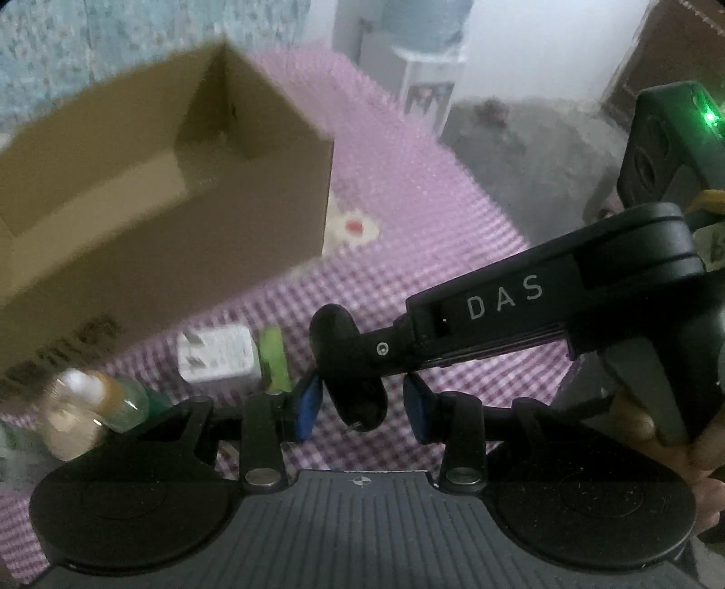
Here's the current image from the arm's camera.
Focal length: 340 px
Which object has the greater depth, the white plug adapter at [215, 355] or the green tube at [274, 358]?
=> the green tube
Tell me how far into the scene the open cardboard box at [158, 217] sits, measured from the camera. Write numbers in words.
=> thirteen centimetres
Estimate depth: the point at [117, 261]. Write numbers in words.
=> thirteen centimetres
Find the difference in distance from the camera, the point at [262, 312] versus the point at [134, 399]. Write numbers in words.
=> eight centimetres
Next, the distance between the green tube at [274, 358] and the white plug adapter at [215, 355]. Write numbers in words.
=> four centimetres
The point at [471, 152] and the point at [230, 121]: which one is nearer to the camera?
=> the point at [230, 121]
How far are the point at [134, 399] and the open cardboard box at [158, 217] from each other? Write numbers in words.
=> nine centimetres
